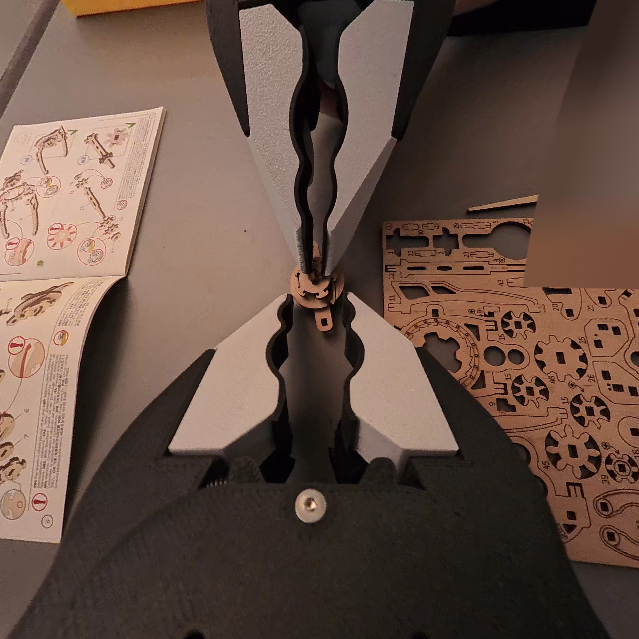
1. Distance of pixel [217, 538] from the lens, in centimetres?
4.6 cm
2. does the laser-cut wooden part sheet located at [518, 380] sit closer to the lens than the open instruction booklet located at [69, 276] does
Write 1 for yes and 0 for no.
1
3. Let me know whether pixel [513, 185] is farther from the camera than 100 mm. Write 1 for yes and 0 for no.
1
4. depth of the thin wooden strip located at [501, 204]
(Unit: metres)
0.161 m
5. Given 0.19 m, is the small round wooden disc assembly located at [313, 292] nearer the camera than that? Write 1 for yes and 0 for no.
1
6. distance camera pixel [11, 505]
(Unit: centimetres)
14.0 cm
